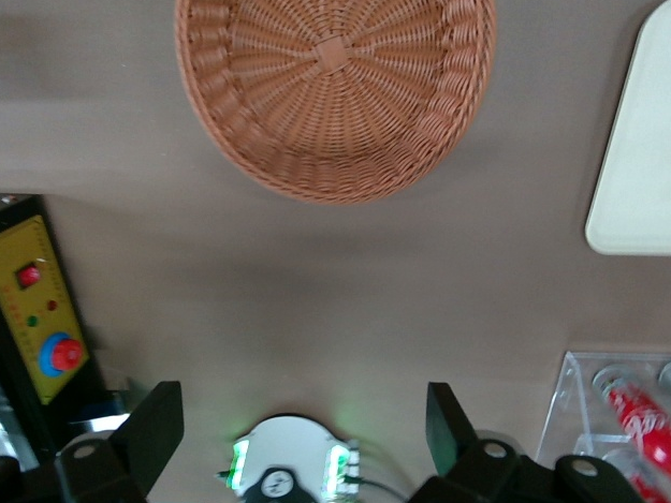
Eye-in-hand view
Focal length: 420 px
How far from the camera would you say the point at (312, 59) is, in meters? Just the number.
0.43
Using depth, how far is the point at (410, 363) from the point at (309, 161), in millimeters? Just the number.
330
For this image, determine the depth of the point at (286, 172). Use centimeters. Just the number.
45
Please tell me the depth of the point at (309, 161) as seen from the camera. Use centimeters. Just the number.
47
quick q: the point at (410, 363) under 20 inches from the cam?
no
